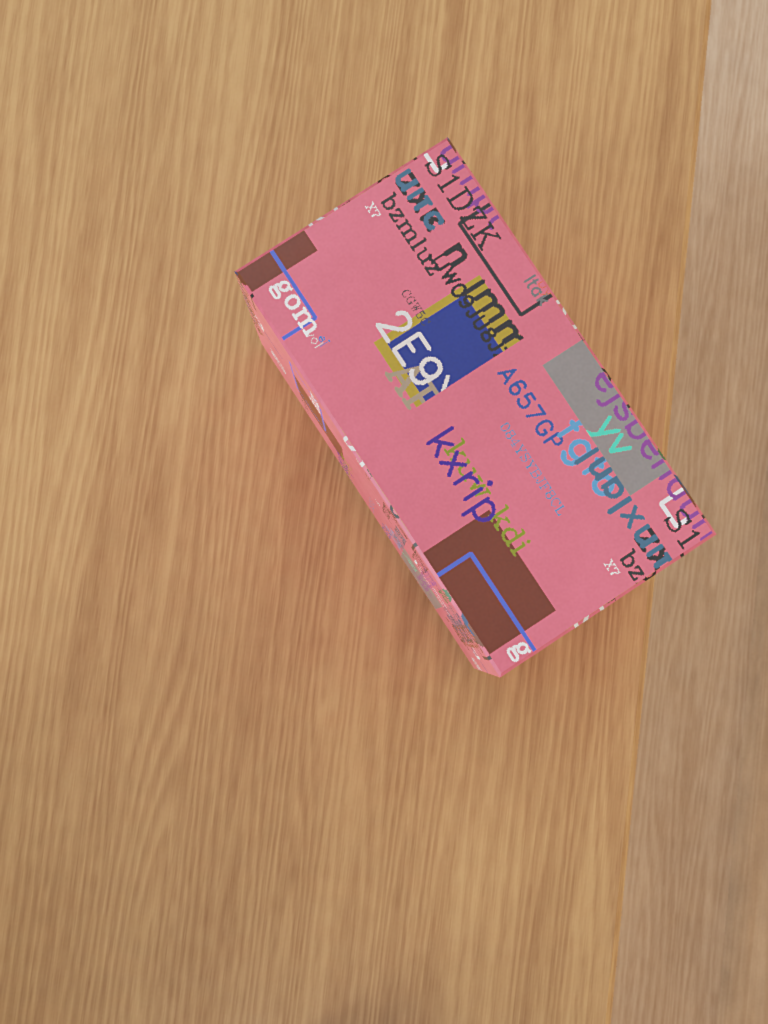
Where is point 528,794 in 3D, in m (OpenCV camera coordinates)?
(0.042, 0.083, 0.373)

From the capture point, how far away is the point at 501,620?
299 millimetres

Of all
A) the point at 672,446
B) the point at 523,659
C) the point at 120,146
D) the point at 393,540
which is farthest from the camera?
the point at 672,446

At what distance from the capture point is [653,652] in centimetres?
126.3

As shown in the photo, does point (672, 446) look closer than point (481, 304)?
No

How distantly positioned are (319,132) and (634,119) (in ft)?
0.319

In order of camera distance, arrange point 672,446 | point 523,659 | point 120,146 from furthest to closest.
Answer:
point 672,446
point 120,146
point 523,659

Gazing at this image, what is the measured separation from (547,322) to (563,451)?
0.103 feet

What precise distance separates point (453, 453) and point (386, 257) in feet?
0.165

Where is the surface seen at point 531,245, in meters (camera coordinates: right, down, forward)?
(0.045, -0.081, 0.388)

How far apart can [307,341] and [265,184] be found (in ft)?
0.343

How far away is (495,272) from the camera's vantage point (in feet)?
1.006

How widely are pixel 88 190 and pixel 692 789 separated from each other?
1.018 m

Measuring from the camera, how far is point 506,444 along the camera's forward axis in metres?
0.303

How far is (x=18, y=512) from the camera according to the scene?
0.379 m

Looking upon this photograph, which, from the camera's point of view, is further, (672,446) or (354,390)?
(672,446)

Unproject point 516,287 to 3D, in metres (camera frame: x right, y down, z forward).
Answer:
(0.032, -0.054, 0.306)

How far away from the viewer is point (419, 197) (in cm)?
30.8

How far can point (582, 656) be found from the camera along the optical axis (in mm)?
376

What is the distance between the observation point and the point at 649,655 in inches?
49.71

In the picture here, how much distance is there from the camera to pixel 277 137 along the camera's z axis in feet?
1.281

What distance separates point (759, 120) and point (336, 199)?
105.7cm
